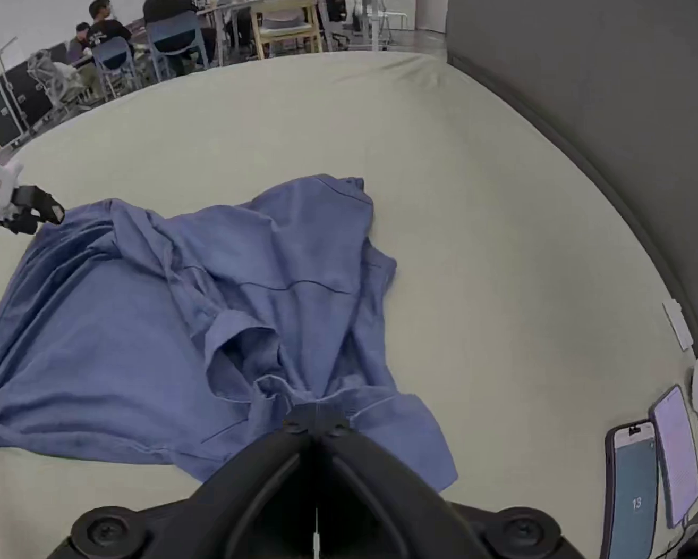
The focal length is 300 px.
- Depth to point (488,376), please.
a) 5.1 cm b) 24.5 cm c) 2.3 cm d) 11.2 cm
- b)
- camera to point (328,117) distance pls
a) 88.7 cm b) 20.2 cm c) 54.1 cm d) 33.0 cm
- c)
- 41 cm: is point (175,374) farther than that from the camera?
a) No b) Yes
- a)
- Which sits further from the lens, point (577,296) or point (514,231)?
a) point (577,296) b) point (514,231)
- b)
